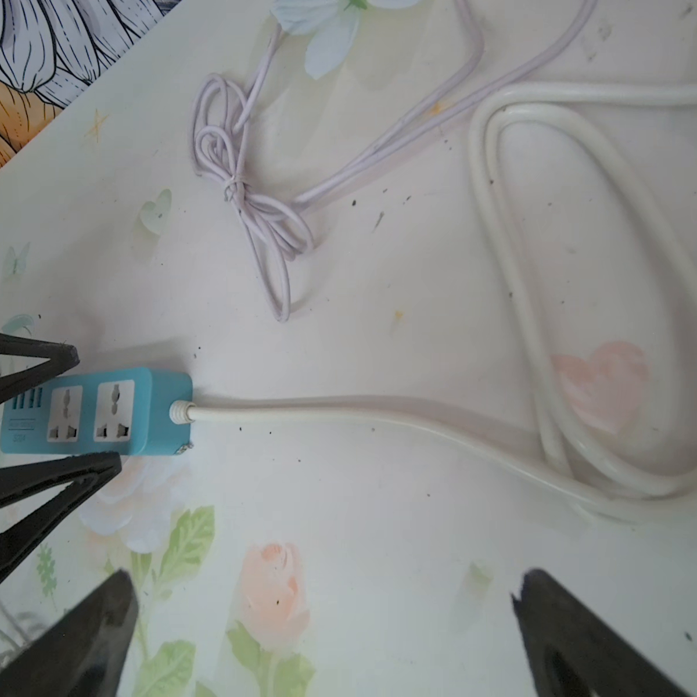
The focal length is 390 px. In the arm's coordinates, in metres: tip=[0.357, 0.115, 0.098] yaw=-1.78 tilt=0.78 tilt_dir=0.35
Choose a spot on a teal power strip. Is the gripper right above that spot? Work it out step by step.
Teal power strip: at (96, 413)
Going straight down, the gripper lands at: (424, 520)
Offset right in the image ≈ -0.191 m
Offset up in the image ≈ 0.045 m
Image right, in the arm's axes = (cos(yaw), sin(yaw)) = (cos(-1.78), sin(-1.78)) = (-0.208, -0.978)
Image up, in the arm's axes = (-sin(yaw), cos(yaw)) = (0.978, -0.208)
Move = offset right · image right + offset up · image up = -0.191 · (-0.208, -0.978) + 0.045 · (0.978, -0.208) = (0.084, 0.177) m
Target = tip + move = (0.357, 0.115) + (0.084, 0.177) = (0.441, 0.292) m
Length of the move = √(0.084² + 0.177²) = 0.196 m
Lined up (within 0.02 m)? 0.196 ≥ 0.02, so no
